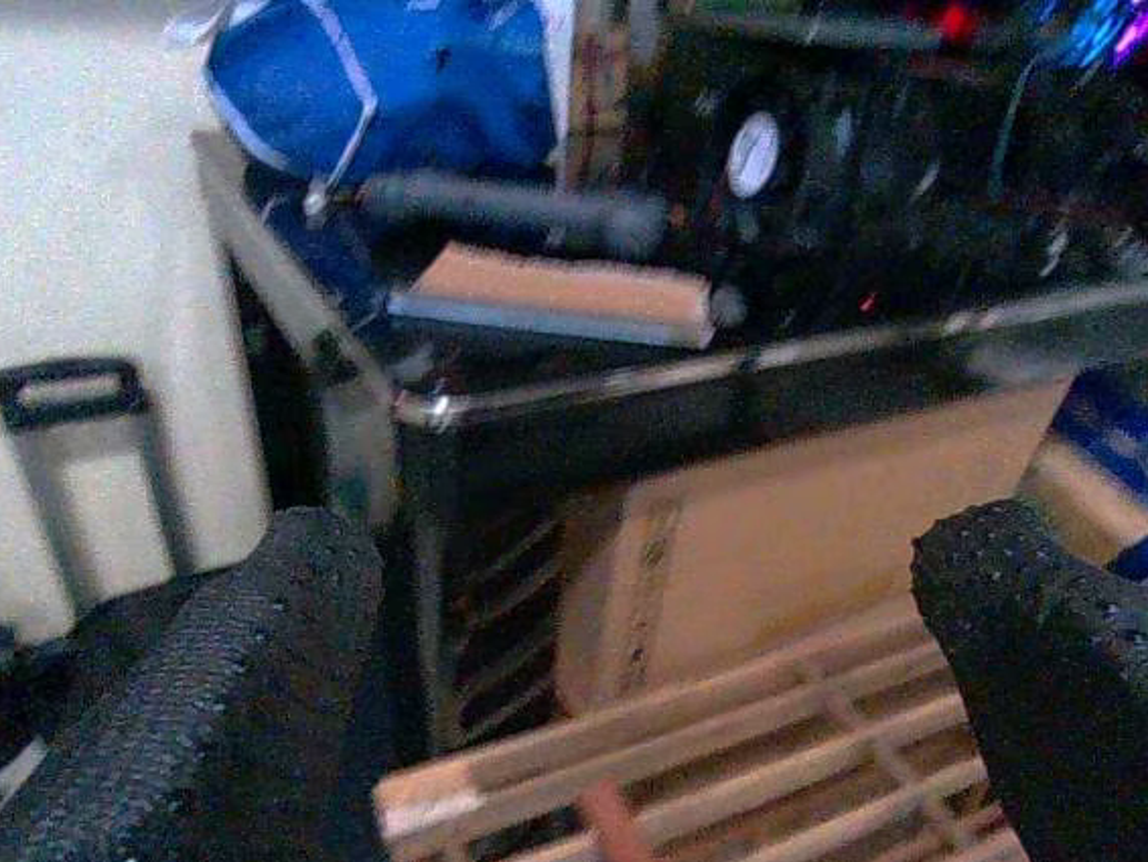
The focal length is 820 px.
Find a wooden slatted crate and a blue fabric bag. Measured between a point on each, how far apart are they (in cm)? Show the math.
Wooden slatted crate: pixel (812, 759), depth ≈ 48.2 cm
Blue fabric bag: pixel (335, 90), depth ≈ 61.1 cm
Gap in the image plane ≈ 55.7 cm
Depth gap = 61.1 − 48.2 = 12.9 cm
Distance = √(gap in the image plane² + depth gap²) = √(55.7² + 12.9²) = 57.2 cm
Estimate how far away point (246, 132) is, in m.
0.666
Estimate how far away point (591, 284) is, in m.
0.450
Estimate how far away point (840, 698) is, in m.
0.531
